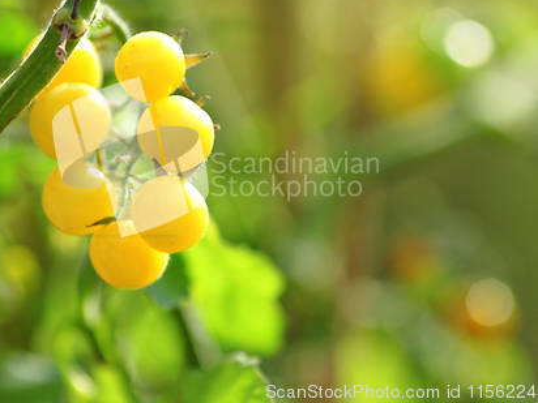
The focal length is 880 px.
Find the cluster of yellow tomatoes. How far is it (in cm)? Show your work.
Position in the image: (156, 138)
Edges: (122, 47), (137, 287)
Size in pixels = sqrt((137 - 122)^2 + (287 - 47)^2) = 240 px
True size ≈ 6.1 cm
Distance = focal length * true size / size in pixels = 880 * 6.1 / 240 = 22.4 cm
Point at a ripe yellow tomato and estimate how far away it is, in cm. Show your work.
Position in the image: (75, 65)
Edges: (22, 60), (102, 68)
Size in pixels = sqrt((102 - 22)^2 + (68 - 60)^2) = 80 px
True size ≈ 2.2 cm
Distance = focal length * true size / size in pixels = 880 * 2.2 / 80 = 24.2 cm
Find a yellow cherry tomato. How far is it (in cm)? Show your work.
Position in the image: (69, 121)
Edges: (34, 140), (106, 102)
Size in pixels = sqrt((106 - 34)^2 + (140 - 102)^2) = 81 px
True size ≈ 2.1 cm
Distance = focal length * true size / size in pixels = 880 * 2.1 / 81 = 22.8 cm
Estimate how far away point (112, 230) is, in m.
0.226
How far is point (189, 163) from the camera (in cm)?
21.7
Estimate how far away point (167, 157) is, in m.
0.216
